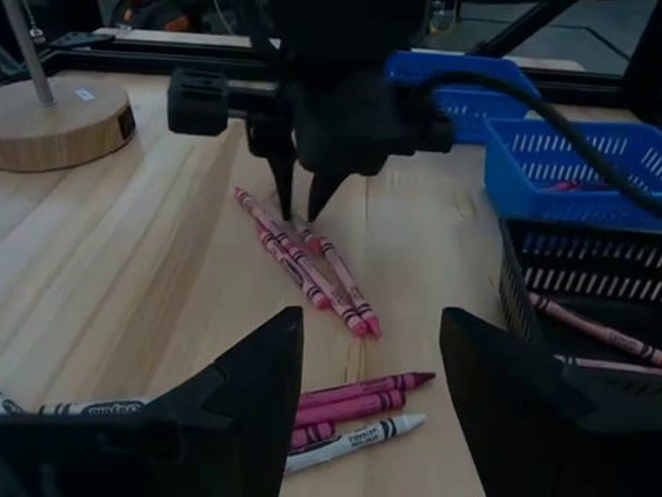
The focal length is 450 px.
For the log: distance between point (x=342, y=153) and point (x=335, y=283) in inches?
Approximately 3.9 inches
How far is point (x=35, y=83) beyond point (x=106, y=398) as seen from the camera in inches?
Approximately 6.8 inches
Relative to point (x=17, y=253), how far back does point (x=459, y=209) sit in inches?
Approximately 2.5 inches
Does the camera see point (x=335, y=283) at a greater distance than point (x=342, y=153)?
Yep
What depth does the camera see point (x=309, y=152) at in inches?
Approximately 9.0 inches
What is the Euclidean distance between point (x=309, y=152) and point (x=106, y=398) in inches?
Approximately 6.4 inches
